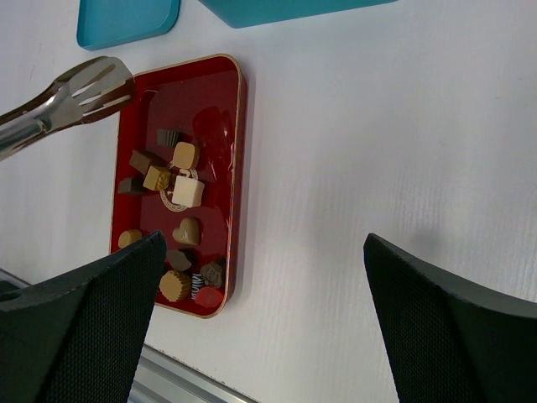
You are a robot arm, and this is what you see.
Q: Would you be wrong to say the tan square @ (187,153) is in neither the centre nor the right of the picture?
A: no
Q: Panning which way, left or right, would carry the tan square out of view before it ever reaches the centre?
A: right
